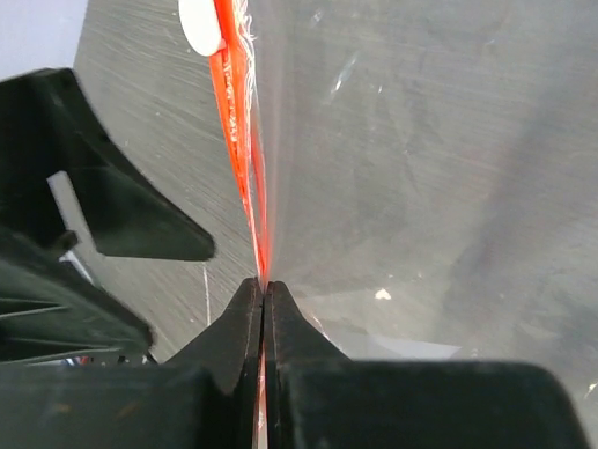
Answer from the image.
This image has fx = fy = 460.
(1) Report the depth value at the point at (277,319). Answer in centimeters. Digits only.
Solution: 10.5
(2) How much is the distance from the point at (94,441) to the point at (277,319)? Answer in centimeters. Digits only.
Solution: 7.6
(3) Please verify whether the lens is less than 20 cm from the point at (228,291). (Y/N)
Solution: N
